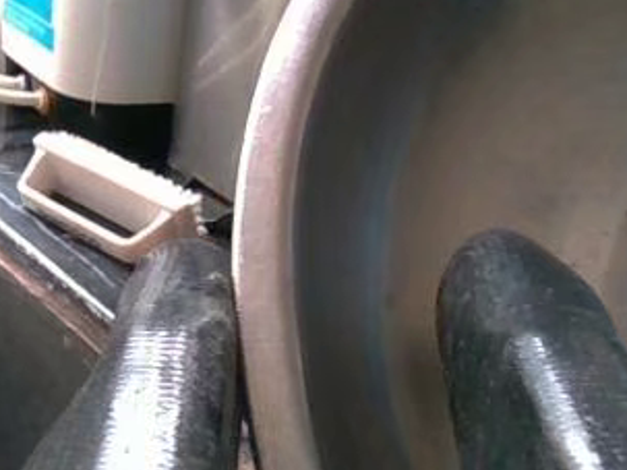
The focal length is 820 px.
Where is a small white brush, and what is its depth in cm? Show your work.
Pixel: (108, 191)
Edges: (88, 244), (128, 161)
Size in pixels = √((128 - 88)² + (244 - 161)²) = 92 px
Real size ≈ 3.6 cm
Distance from the camera = focal length × real size / size in pixels = 820 × 3.6 / 92 = 32.1 cm
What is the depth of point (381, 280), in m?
0.114
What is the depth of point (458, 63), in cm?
12.9
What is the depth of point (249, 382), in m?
0.082
